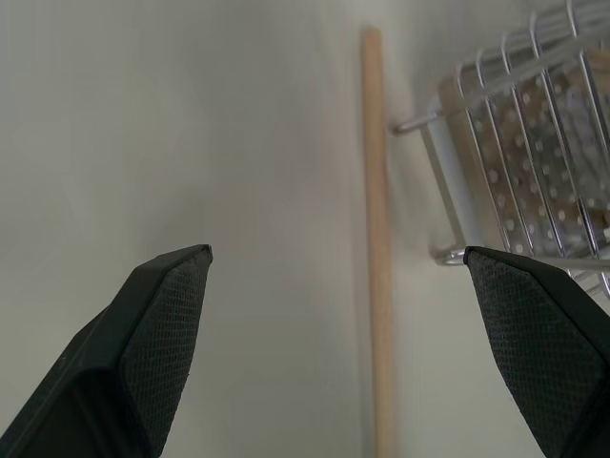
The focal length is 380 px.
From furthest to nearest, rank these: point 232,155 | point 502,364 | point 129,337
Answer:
point 232,155 > point 502,364 > point 129,337

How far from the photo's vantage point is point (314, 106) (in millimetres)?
145

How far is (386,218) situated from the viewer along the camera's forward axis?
0.489 feet

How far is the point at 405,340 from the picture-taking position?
14.9cm

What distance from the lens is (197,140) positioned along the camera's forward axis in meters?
0.132

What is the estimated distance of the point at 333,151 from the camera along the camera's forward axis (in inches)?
5.74

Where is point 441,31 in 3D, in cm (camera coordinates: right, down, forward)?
(5.9, -8.6, 15.9)

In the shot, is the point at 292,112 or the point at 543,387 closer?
the point at 543,387

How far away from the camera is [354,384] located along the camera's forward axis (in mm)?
144

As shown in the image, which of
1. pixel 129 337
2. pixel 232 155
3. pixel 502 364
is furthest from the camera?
pixel 232 155

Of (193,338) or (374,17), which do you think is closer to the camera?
(193,338)

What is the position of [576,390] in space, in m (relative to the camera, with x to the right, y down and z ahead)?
(0.045, 0.026, 0.061)

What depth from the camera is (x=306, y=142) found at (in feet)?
0.470

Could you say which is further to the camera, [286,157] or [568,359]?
[286,157]

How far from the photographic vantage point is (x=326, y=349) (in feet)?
0.465

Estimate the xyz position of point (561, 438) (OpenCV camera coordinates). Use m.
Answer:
(0.044, 0.035, 0.063)

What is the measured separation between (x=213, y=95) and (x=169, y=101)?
0.015 metres

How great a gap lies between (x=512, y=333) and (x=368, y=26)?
0.130 metres

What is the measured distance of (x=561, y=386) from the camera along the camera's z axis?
2.54 inches

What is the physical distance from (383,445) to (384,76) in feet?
0.480

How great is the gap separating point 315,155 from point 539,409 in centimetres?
10.5

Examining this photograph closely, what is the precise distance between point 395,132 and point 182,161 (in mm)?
83
